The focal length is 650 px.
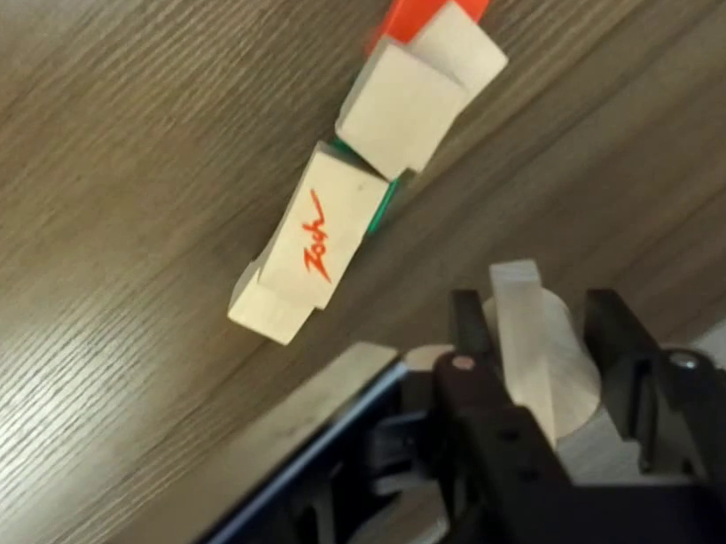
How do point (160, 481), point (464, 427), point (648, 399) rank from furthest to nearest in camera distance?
point (160, 481)
point (648, 399)
point (464, 427)

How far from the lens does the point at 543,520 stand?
75mm

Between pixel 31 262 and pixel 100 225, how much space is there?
0.118ft

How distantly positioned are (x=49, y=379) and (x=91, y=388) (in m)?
0.02

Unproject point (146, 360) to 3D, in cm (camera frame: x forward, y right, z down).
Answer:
(32.8, -10.3, 4.2)

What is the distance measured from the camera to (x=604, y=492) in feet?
0.30

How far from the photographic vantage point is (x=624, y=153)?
28.7 centimetres

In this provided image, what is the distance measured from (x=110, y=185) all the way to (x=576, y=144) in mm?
203

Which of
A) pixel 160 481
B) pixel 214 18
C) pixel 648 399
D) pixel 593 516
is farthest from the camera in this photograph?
pixel 160 481

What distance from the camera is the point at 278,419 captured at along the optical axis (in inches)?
4.31

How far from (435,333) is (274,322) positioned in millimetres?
88

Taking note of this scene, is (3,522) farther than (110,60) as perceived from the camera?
Yes

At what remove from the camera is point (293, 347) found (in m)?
0.33

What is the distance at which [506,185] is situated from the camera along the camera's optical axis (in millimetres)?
292

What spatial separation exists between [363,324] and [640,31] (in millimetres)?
182

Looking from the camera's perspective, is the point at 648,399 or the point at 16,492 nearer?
the point at 648,399

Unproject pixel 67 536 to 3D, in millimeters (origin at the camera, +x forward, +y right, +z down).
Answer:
(382, -162, 146)

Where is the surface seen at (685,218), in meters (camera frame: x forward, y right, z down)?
(0.303, 0.157, -0.026)

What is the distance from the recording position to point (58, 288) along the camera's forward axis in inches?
12.12

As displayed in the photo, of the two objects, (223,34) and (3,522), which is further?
(3,522)

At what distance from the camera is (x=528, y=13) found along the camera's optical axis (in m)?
0.26

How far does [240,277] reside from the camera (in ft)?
0.99

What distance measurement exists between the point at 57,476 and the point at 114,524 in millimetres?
44
